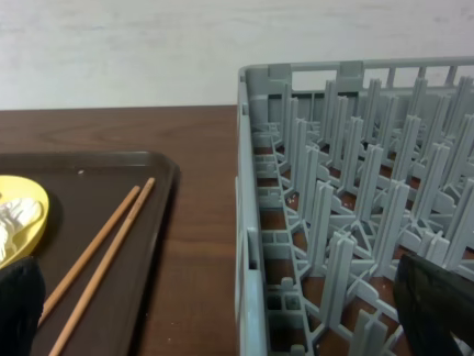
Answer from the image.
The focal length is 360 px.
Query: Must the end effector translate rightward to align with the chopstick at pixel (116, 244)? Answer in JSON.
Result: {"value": false}
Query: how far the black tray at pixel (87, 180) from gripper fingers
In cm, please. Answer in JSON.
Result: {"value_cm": 36.7}
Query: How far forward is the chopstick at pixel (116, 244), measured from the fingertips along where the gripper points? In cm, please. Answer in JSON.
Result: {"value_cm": 19.4}
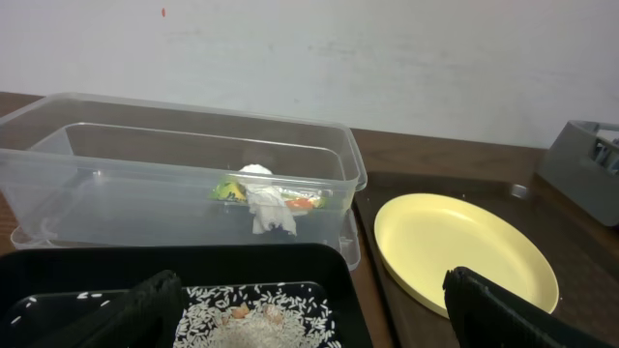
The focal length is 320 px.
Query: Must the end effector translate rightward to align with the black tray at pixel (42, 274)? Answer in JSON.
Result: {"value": false}
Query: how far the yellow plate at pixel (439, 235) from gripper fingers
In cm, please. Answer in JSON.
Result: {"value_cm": 31.3}
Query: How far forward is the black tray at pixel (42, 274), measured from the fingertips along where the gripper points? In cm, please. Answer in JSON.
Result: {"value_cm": 10.7}
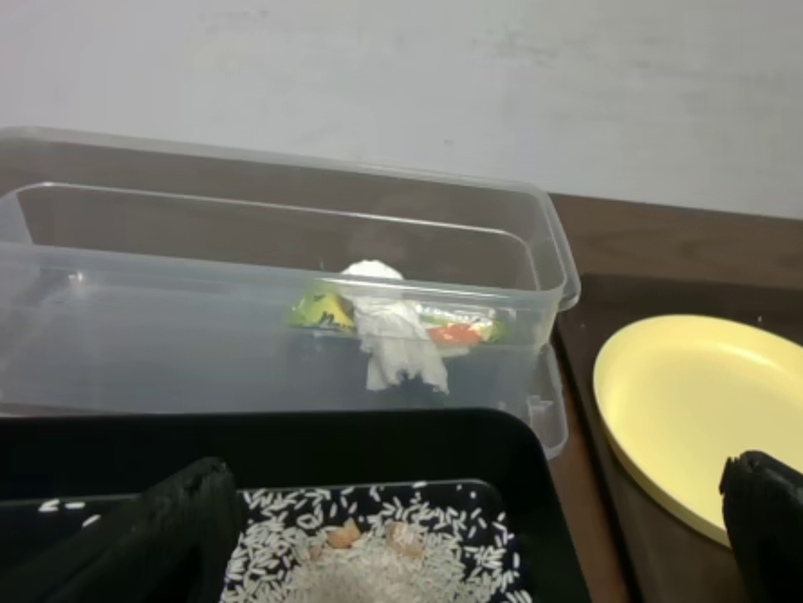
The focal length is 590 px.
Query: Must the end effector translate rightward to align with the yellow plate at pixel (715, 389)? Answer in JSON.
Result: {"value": true}
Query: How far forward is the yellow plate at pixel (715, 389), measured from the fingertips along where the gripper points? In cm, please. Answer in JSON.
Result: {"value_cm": 23.3}
